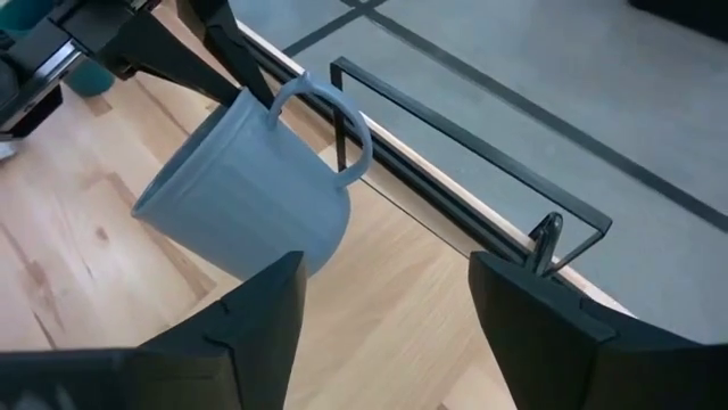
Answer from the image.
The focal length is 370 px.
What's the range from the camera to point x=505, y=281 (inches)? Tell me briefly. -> I'd estimate 3.4 inches.
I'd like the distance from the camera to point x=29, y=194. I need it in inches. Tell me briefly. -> Point x=29, y=194 sits about 16.5 inches away.
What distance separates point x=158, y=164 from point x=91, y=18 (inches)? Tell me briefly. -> Close to 12.7 inches.
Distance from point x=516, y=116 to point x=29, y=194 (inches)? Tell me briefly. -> About 64.0 inches, straight-line.
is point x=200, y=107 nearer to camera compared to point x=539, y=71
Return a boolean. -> true
